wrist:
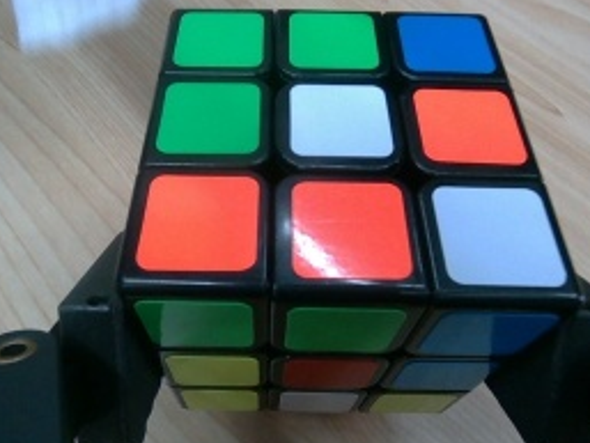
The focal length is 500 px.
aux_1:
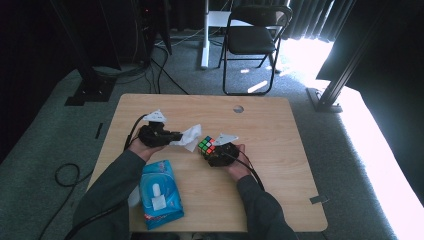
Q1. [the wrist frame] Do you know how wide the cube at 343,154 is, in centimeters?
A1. Looks like 5.0 cm.

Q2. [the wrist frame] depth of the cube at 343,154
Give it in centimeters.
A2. Looks like 6.2 cm.

